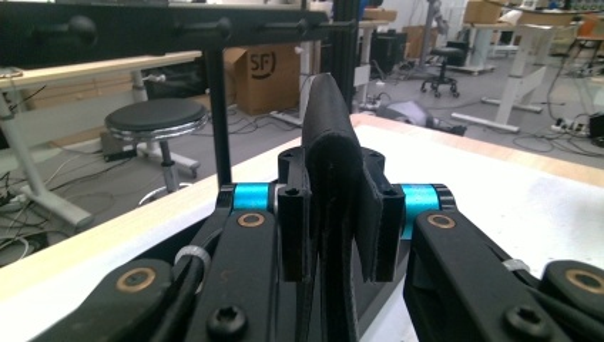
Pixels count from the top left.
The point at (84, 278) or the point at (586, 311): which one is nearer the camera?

point at (586, 311)

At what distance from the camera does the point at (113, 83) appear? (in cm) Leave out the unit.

168.8

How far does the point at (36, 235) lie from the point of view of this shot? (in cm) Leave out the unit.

124.9

